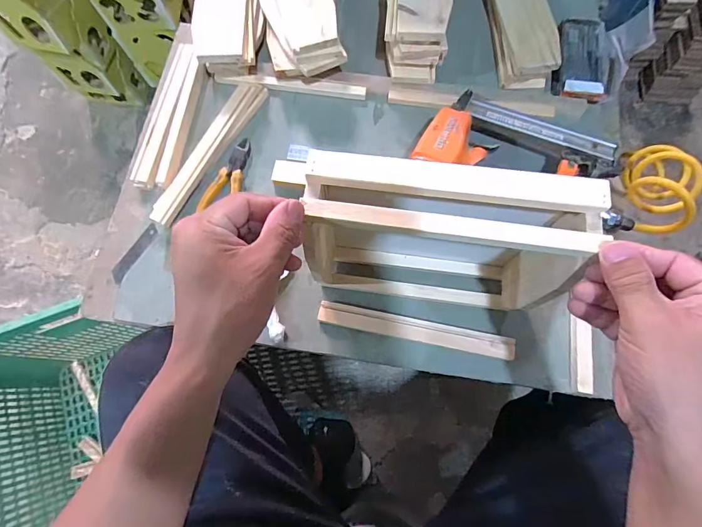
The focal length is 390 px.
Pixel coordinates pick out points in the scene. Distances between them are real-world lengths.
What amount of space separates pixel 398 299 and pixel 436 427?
0.510 metres

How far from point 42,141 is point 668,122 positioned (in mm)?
1783

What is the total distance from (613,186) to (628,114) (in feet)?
2.712

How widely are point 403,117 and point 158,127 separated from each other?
0.339m

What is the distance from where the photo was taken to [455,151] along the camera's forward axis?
0.458m

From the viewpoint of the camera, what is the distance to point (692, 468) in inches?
8.72

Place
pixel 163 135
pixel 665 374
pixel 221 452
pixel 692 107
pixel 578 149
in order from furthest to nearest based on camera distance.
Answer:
pixel 692 107
pixel 163 135
pixel 578 149
pixel 221 452
pixel 665 374

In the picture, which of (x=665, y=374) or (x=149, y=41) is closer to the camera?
(x=665, y=374)

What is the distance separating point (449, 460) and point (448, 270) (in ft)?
1.786

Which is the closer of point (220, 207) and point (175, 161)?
point (220, 207)

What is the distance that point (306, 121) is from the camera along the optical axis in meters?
0.557

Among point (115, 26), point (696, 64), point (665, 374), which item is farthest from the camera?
point (696, 64)

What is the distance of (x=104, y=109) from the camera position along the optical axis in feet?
3.692

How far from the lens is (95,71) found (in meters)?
0.988

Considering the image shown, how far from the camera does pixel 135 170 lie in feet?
1.705

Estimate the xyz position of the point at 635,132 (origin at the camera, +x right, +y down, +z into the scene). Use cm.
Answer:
(80.5, -36.9, 110.3)

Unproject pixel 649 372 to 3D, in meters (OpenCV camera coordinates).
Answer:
(0.178, 0.065, 0.233)

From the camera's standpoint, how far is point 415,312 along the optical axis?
0.482 meters

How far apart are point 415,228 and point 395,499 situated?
72.5 centimetres

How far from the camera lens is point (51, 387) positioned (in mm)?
877

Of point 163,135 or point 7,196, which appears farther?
point 7,196

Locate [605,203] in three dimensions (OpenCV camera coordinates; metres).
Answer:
(0.188, -0.044, 0.288)

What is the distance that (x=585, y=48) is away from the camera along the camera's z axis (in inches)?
22.41
